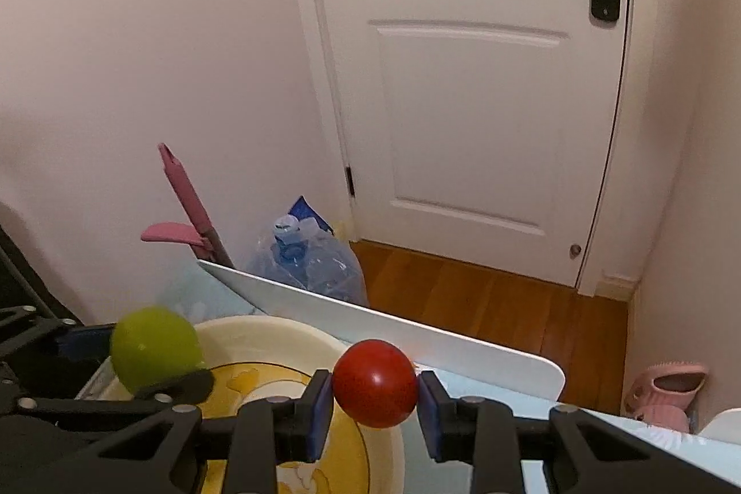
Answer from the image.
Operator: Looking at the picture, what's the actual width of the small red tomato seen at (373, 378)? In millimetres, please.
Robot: 29 mm.
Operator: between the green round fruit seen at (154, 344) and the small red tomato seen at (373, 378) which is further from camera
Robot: The green round fruit.
